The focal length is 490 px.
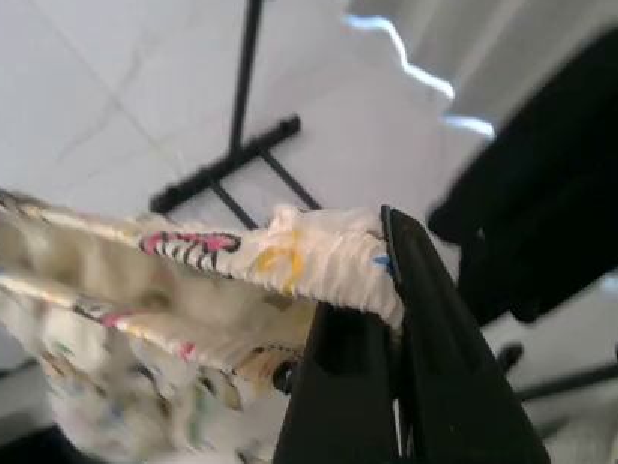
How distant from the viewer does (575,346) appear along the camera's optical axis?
1.065 metres

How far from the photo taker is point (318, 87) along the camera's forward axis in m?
1.212

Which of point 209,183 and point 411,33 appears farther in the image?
point 411,33

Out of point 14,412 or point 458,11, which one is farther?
point 458,11

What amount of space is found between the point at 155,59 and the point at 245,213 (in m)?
0.432

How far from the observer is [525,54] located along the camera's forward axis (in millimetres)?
1058

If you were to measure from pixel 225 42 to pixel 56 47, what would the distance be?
370 millimetres

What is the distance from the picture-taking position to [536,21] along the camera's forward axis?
99.9 cm

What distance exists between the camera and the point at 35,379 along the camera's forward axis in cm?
59.7

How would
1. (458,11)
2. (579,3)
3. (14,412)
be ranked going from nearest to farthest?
(14,412) < (579,3) < (458,11)

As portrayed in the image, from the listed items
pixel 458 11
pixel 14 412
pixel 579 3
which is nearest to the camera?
pixel 14 412

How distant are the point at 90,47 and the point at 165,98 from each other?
0.651ft

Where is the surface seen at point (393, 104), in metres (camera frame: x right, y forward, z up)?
(0.220, 1.238, 0.328)

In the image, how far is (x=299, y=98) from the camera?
1.184 m

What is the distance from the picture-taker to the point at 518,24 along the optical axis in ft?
3.361

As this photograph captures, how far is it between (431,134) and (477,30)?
26.5 cm

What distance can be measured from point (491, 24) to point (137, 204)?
2.887ft

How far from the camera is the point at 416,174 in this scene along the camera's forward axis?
1.156m

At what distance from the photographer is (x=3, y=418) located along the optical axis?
1.851 ft

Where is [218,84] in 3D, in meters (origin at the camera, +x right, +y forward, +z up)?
(-0.209, 1.143, 0.342)

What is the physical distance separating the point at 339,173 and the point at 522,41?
49.8 cm

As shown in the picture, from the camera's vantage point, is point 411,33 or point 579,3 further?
point 411,33

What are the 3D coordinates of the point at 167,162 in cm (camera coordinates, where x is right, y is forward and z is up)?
(-29.3, 102.9, 14.4)
